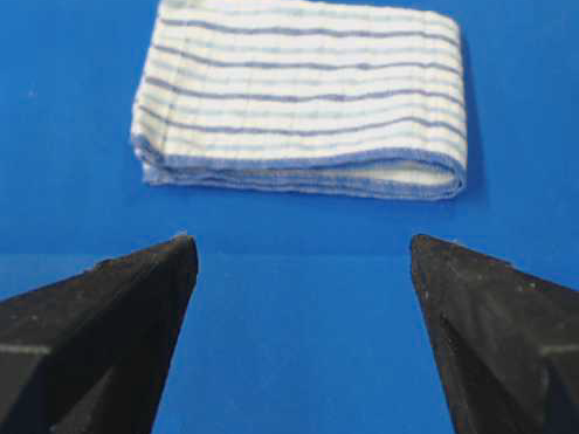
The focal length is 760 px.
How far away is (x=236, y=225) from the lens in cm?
37.7

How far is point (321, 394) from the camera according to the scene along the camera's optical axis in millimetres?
321

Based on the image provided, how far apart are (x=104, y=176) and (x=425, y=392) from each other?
197mm

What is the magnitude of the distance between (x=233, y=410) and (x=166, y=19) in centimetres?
24.2

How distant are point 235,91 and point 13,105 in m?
0.12

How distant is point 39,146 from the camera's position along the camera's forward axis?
16.18 inches

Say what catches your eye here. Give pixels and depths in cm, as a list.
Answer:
- towel (301,91): 42.3 cm

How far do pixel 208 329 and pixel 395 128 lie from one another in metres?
0.14

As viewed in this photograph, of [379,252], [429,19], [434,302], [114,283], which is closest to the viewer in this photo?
[114,283]

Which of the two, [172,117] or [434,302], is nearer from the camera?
[434,302]

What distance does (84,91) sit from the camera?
437 mm

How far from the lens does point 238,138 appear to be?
15.79 inches

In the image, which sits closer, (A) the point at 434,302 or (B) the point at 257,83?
(A) the point at 434,302

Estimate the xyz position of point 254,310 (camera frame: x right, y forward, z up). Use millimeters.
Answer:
(-16, 347, -43)

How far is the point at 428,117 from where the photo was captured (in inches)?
15.54

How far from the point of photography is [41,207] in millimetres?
385

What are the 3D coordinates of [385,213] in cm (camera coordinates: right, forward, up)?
(4.8, 38.0, 0.2)

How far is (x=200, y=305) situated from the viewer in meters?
0.35
